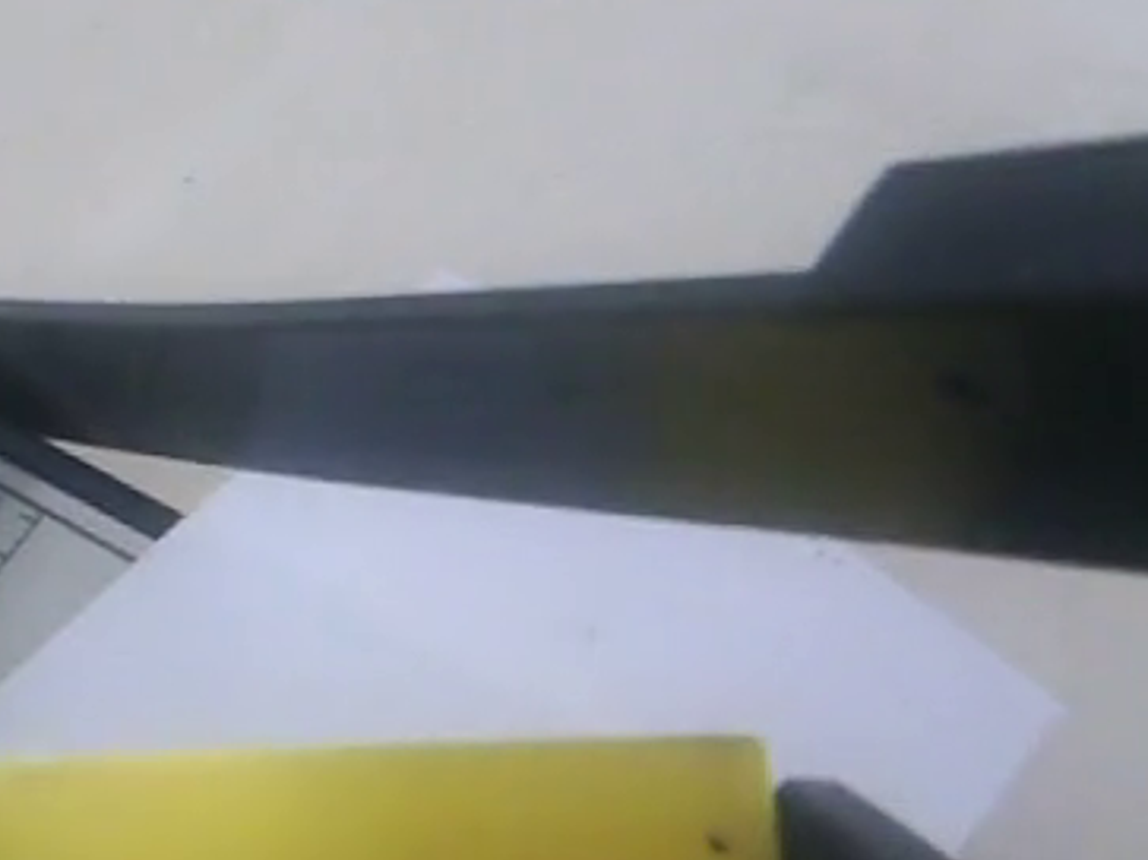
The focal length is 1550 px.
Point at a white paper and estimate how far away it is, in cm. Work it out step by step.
Pixel: (314, 614)
Endpoints: (67, 629), (1043, 689)
Apparent size = √((1043 - 67)² + (689 - 629)²) = 978 px
True size ≈ 13.6 cm
Depth = focal length × true size / apparent size = 1550 × 13.6 / 978 = 21.6 cm
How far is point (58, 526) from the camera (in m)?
0.220
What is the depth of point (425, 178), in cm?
28.3
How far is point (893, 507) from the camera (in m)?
0.114
